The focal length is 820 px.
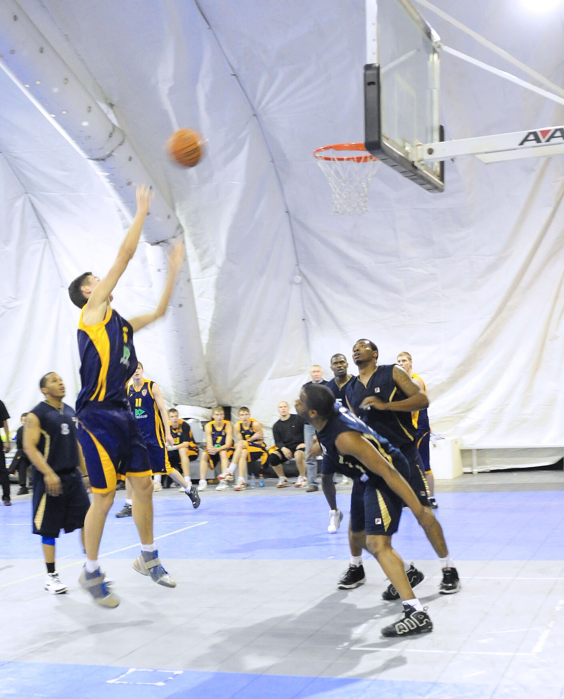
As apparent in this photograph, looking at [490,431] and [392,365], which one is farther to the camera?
[490,431]

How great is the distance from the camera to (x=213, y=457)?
538 inches

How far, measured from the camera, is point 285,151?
43.7 ft

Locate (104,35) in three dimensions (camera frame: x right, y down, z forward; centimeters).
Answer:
(-265, -470, 1215)

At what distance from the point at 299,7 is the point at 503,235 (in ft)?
15.1

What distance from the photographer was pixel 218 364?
14803 mm

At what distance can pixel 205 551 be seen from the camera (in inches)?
292

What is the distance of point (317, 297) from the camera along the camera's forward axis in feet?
46.8

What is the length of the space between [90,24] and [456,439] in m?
8.46

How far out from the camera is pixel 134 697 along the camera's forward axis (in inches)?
148

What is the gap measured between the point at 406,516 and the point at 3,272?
1039 cm

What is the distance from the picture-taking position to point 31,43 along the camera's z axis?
10138 millimetres

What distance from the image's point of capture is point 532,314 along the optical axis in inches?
508

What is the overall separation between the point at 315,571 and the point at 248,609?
44.8 inches

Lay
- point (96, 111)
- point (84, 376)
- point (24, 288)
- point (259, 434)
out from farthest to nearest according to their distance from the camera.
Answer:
point (24, 288) → point (259, 434) → point (96, 111) → point (84, 376)

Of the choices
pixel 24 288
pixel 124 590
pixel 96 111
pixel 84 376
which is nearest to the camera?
pixel 84 376

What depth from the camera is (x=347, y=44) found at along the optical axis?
1176 cm

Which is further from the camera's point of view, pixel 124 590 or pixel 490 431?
pixel 490 431

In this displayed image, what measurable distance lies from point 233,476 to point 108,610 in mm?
7992

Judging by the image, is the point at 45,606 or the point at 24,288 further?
the point at 24,288

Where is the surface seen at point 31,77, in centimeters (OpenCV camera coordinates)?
(-318, -346, 1032)

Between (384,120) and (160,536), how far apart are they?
184 inches

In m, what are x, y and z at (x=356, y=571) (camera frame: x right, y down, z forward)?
(0.51, 1.53, 5.65)
